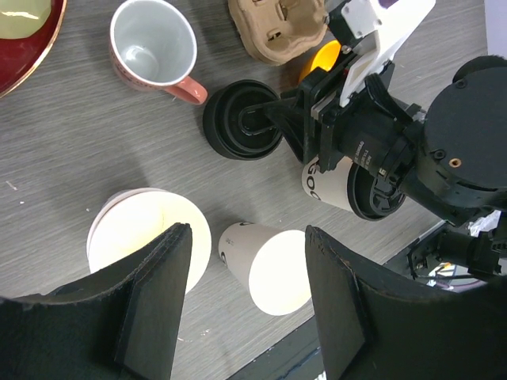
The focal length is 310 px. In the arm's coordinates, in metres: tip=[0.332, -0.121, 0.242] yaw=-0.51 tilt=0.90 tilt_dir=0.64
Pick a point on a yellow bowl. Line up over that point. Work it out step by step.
Yellow bowl: pixel (325, 58)
Spot straight below the gripper: (185, 205)
Error right in the picture ≈ 0.206 m
Error up in the picture ≈ 0.168 m
Picture right, in the arm's axes = (cos(yaw), sin(yaw)) = (cos(-0.51), sin(-0.51)) = (0.873, -0.488)
Picture up, in the arm's axes = (-sin(yaw), cos(yaw)) = (0.488, 0.873)
Move = error right × picture right + error up × picture up = 0.206 × (0.873, -0.488) + 0.168 × (0.488, 0.873) = (0.262, 0.046) m
Target = tip + move = (0.332, -0.121) + (0.262, 0.046) = (0.594, -0.075) m
Length of the move = √(0.262² + 0.046²) = 0.266 m
Lined up before moving (within 0.02 m)? 0.266 ≥ 0.02, so no
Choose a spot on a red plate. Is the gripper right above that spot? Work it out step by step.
Red plate: pixel (21, 55)
Spot straight below the gripper: (185, 205)
Error right in the picture ≈ -0.113 m
Error up in the picture ≈ 0.127 m
Picture right, in the arm's axes = (cos(yaw), sin(yaw)) = (cos(-0.51), sin(-0.51)) = (0.873, -0.488)
Picture up, in the arm's axes = (-sin(yaw), cos(yaw)) = (0.488, 0.873)
Move = error right × picture right + error up × picture up = -0.113 × (0.873, -0.488) + 0.127 × (0.488, 0.873) = (-0.037, 0.166) m
Target = tip + move = (0.332, -0.121) + (-0.037, 0.166) = (0.295, 0.045) m
Length of the move = √((-0.037)² + 0.166²) = 0.170 m
Lined up (within 0.02 m)? 0.170 ≥ 0.02, so no
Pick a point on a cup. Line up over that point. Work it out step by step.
Cup: pixel (152, 37)
Spot straight below the gripper: (185, 205)
Error right in the picture ≈ -0.006 m
Error up in the picture ≈ 0.155 m
Picture right, in the arm's axes = (cos(yaw), sin(yaw)) = (cos(-0.51), sin(-0.51)) = (0.873, -0.488)
Picture up, in the arm's axes = (-sin(yaw), cos(yaw)) = (0.488, 0.873)
Move = error right × picture right + error up × picture up = -0.006 × (0.873, -0.488) + 0.155 × (0.488, 0.873) = (0.070, 0.138) m
Target = tip + move = (0.332, -0.121) + (0.070, 0.138) = (0.402, 0.017) m
Length of the move = √(0.070² + 0.138²) = 0.155 m
Lined up before moving (within 0.02 m)? 0.155 ≥ 0.02, so no
